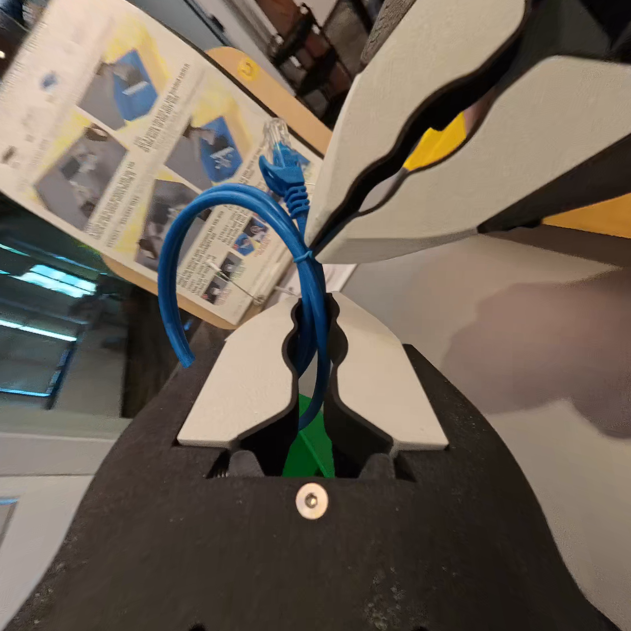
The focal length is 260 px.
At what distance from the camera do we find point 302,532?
0.045m

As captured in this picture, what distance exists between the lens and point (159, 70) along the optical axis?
1.086ft

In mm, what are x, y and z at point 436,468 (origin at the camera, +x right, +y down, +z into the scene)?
(27, 34, 58)

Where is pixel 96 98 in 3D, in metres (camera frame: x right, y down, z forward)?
(-0.275, -0.272, 0.332)

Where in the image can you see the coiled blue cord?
(168, 262)

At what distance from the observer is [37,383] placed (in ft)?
11.030

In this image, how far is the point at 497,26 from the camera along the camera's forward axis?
0.066 meters

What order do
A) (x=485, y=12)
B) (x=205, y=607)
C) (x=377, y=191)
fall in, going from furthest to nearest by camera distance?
(x=377, y=191)
(x=485, y=12)
(x=205, y=607)

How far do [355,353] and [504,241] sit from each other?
0.345 meters

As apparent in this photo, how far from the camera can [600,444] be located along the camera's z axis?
0.217 metres

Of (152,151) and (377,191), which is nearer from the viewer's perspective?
(152,151)

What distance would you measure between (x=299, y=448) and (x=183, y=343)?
28.4 centimetres

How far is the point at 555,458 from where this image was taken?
0.231 metres

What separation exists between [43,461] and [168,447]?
3.615 meters

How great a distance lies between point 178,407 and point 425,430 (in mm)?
64

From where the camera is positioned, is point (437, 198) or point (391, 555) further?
point (437, 198)

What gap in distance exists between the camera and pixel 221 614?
0.037 metres

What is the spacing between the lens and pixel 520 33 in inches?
2.57
